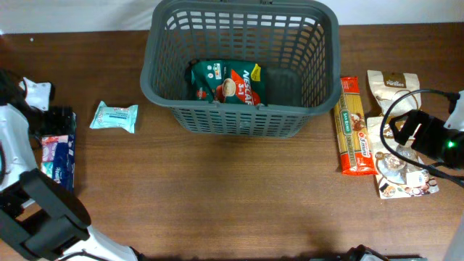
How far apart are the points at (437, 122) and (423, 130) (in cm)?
2.8
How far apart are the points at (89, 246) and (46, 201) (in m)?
0.12
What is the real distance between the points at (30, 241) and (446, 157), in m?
0.65
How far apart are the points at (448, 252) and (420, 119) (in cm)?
24.2
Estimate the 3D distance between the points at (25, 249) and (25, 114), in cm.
24.9
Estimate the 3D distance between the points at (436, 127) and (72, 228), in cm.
60.8
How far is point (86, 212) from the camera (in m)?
0.53
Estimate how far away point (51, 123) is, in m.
0.75
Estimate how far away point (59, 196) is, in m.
0.46
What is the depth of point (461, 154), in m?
0.51
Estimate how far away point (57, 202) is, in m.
0.46
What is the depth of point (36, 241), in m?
0.47
